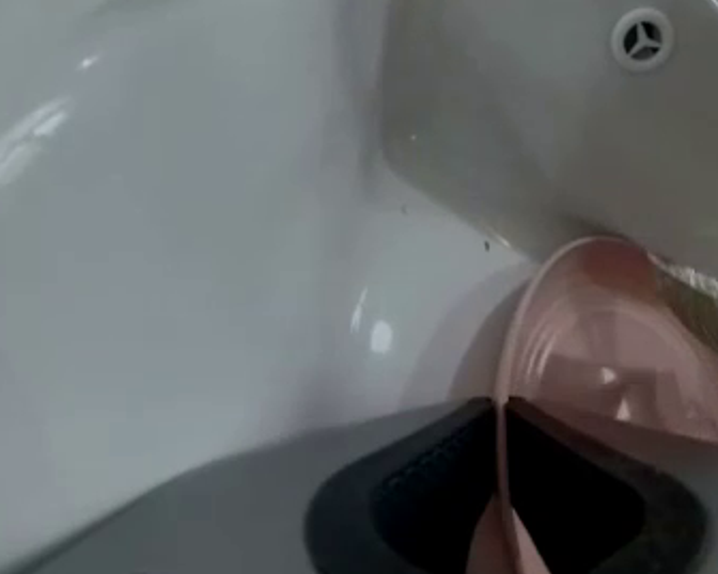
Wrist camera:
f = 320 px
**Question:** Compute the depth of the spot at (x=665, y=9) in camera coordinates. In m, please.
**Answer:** around 0.056 meters

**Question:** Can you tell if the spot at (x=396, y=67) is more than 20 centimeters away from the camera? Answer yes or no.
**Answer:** no

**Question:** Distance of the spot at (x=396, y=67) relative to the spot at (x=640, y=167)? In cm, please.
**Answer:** around 12.8 centimeters

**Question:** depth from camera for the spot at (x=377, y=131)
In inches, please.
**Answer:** around 5.1 inches

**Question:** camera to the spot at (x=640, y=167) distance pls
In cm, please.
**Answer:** around 11.0 centimeters

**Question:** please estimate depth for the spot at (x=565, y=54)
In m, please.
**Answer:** around 0.088 meters

